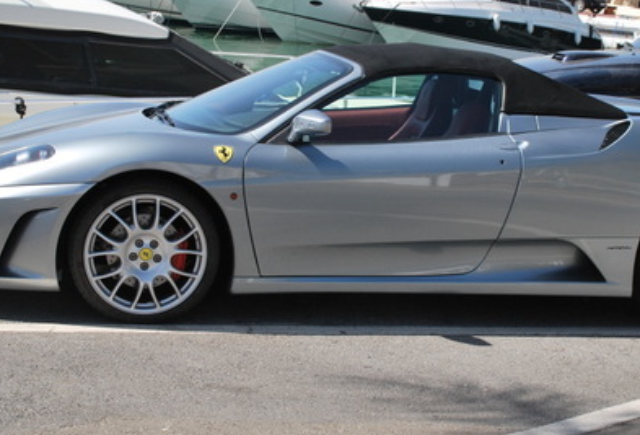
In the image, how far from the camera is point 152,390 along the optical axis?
490cm

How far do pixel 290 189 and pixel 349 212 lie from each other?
307 millimetres

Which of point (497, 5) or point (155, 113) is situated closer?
point (155, 113)

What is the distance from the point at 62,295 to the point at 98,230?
67cm

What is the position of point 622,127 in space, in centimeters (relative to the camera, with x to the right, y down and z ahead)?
(157, -47, 618)

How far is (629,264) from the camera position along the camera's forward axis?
609 cm

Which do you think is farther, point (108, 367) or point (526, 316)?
point (526, 316)

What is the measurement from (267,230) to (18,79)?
4107 mm

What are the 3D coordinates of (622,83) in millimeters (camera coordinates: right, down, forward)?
(2185, -963, 8577)

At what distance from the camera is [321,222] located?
5789 millimetres

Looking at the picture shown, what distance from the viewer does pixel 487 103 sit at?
20.1 ft

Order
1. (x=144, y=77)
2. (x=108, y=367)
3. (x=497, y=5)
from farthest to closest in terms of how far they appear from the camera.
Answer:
1. (x=497, y=5)
2. (x=144, y=77)
3. (x=108, y=367)

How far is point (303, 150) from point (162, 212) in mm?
745

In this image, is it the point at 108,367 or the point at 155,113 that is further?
the point at 155,113

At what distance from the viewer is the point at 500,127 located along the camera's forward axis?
6073mm

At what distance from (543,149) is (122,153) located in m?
2.08

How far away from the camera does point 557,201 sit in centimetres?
597

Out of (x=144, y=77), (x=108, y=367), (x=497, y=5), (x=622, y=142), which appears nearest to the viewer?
(x=108, y=367)

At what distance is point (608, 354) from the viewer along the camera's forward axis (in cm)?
574

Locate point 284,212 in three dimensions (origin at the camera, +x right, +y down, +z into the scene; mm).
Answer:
(-171, -24, 5747)

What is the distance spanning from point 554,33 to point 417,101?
92.2 feet

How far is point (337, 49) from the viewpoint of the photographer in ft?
21.5

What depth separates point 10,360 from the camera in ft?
17.0
